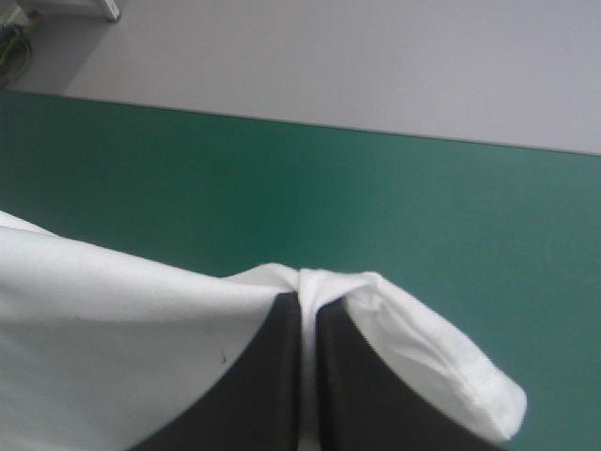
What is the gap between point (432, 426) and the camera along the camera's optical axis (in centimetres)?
6.5

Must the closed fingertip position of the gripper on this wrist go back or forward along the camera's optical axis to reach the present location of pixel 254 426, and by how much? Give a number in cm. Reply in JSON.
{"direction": "back", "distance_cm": 5.8}

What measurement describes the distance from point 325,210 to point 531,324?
0.239 m

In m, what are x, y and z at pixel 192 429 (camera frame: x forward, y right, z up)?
(0.064, -0.015, -0.031)

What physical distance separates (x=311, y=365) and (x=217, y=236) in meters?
0.450

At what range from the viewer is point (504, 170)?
53.3cm

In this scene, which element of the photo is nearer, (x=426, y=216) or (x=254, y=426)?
(x=254, y=426)

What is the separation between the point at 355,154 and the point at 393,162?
4.9 cm

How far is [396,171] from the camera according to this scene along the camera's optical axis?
0.558m

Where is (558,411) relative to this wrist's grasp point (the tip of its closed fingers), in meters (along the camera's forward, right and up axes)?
(0.277, 0.219, -0.145)

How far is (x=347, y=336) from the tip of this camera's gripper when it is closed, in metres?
0.030

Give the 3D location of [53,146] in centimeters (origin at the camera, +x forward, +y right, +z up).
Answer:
(68.3, -35.9, 8.4)

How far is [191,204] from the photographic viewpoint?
0.583m

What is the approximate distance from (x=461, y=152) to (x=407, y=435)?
53.4 centimetres

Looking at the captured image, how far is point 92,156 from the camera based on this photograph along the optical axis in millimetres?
658

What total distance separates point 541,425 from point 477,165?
27.4 centimetres

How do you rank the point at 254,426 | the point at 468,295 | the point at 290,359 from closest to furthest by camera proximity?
1. the point at 254,426
2. the point at 290,359
3. the point at 468,295

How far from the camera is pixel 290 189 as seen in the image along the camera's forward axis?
1.871ft

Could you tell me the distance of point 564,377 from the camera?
41.2 centimetres

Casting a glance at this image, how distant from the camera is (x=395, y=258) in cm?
49.8

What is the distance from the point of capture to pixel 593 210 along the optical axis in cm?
49.0

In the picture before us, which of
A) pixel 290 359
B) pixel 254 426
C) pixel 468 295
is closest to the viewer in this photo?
pixel 254 426

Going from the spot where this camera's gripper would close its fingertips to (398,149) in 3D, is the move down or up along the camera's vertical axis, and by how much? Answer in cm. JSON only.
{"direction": "up", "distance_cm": 9.9}

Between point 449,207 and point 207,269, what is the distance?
0.925ft

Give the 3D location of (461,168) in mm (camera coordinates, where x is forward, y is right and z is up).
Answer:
(544, 189, 41)

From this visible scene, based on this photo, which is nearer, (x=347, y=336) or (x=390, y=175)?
(x=347, y=336)

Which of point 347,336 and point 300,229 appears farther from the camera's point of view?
point 300,229
